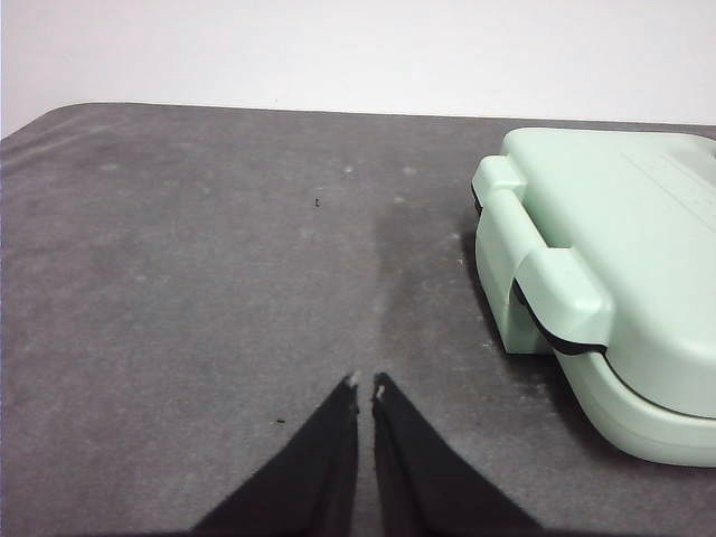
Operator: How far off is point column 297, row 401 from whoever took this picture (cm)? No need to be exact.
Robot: 27cm
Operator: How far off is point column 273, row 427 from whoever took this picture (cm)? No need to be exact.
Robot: 26cm
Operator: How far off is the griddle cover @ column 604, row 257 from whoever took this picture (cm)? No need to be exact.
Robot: 23cm
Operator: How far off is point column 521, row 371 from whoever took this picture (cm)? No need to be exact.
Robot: 29cm
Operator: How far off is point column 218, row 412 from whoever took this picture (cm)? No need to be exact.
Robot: 26cm
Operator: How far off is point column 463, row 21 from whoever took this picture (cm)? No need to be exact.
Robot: 64cm
